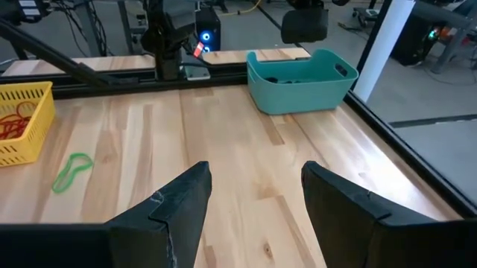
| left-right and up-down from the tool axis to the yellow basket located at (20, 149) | 304 millimeters to the left, 81 millimeters down |
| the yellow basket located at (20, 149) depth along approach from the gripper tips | 200 millimeters |
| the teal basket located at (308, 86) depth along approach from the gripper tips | 337 millimeters |
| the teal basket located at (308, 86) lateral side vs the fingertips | Right |
